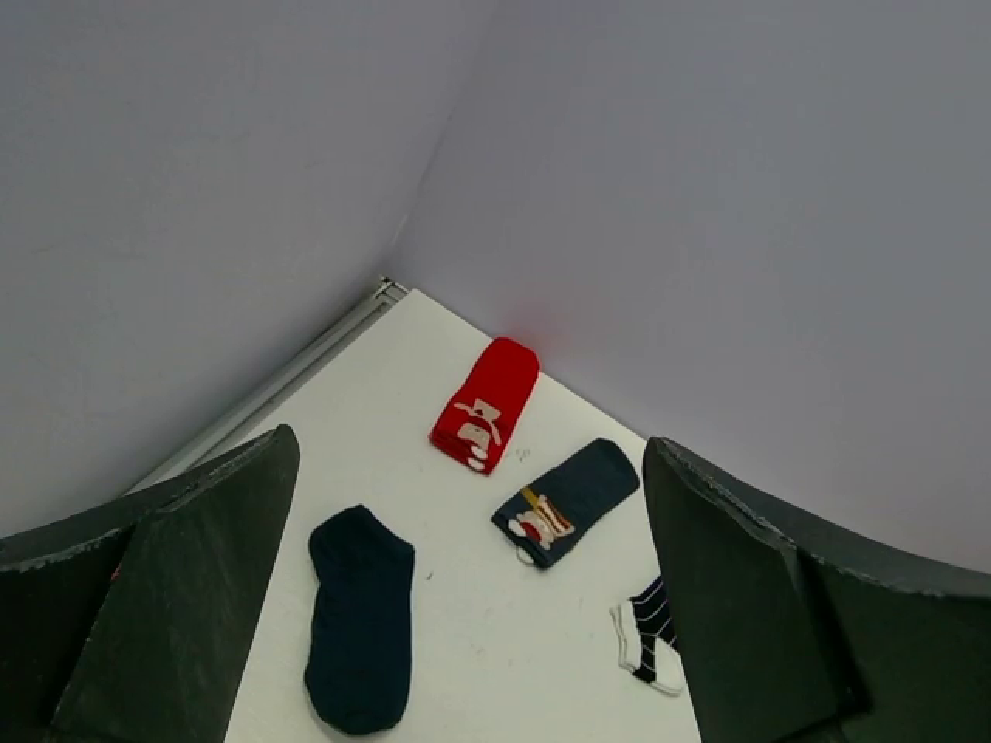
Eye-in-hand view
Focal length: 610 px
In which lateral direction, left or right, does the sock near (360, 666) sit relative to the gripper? left
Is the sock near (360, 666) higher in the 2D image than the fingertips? no
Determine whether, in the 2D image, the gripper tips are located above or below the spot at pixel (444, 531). above
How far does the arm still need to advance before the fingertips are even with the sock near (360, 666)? 42 mm
